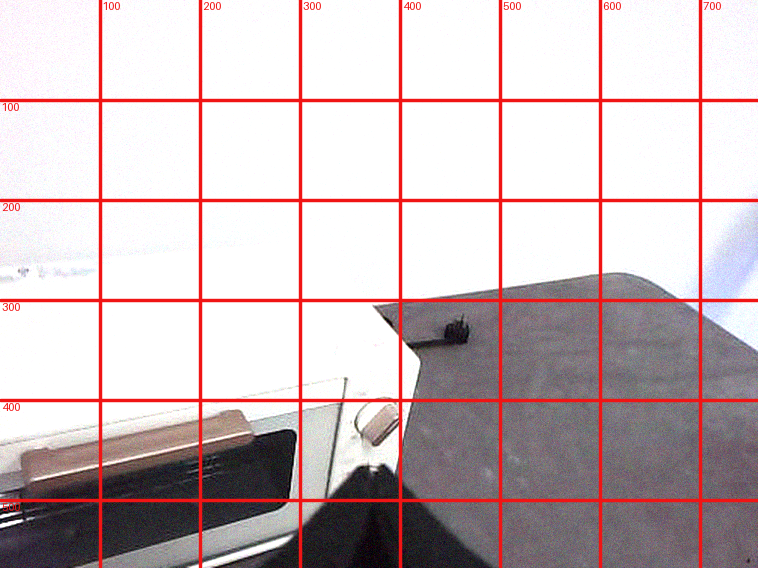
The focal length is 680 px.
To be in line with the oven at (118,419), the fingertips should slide 15.6 cm to the left.
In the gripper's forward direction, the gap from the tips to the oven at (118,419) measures 27.4 cm.
